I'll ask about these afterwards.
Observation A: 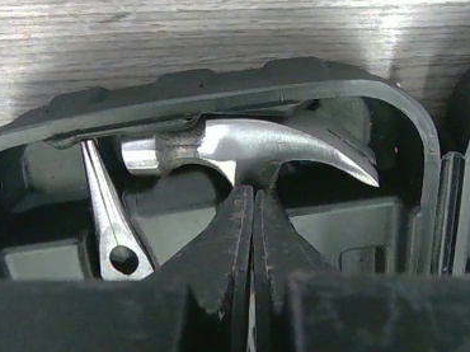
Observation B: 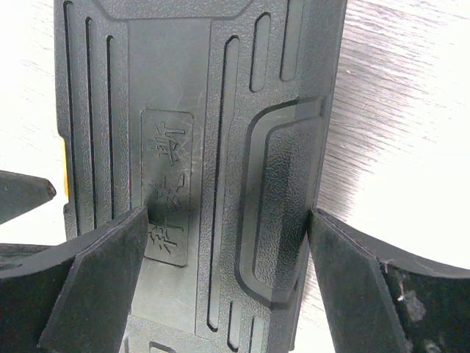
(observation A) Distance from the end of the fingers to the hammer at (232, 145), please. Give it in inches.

0.7 inches

